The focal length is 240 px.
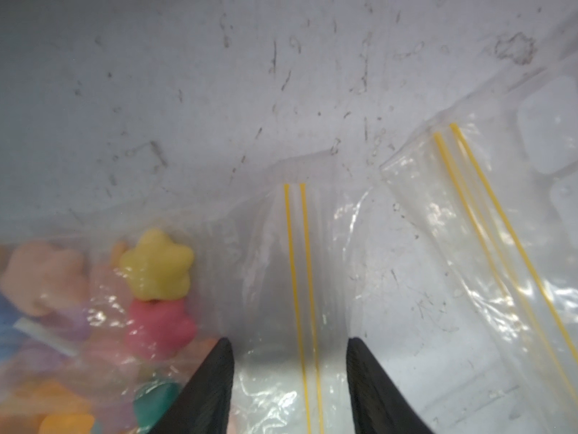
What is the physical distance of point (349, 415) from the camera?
11.1cm

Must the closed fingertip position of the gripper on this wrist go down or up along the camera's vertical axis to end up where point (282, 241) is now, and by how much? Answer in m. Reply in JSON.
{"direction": "up", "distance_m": 0.041}

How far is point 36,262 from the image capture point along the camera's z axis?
82 mm

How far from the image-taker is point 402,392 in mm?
110

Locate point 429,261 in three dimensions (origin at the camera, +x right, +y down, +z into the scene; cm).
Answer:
(5.6, 1.6, 9.6)

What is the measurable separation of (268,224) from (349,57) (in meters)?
0.059

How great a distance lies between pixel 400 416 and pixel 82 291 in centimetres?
10.2

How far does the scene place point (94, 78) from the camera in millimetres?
76

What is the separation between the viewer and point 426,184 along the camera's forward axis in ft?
0.290

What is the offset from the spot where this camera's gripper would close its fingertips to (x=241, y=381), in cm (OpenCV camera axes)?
(-2.2, 1.5, 0.7)

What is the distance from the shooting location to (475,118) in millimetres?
84

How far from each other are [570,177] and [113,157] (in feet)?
0.524

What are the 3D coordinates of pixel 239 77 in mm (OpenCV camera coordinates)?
(-16, -42, 78)

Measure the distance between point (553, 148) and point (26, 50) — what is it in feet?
0.571

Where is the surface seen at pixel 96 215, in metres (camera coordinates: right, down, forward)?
(-0.066, -0.001, 0.085)

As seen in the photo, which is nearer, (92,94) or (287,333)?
(92,94)

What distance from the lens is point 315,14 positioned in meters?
0.075

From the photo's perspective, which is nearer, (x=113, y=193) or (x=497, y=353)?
(x=113, y=193)

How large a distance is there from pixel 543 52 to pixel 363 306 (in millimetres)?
105

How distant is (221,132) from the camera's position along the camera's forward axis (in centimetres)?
8.1

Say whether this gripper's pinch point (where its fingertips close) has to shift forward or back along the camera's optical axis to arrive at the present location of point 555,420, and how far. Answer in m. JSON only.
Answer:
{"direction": "forward", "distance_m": 0.022}

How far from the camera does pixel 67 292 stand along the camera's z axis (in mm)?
82

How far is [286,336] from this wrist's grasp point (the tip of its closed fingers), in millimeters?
7

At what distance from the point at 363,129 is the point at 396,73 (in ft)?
0.064

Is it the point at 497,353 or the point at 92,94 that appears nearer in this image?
the point at 92,94
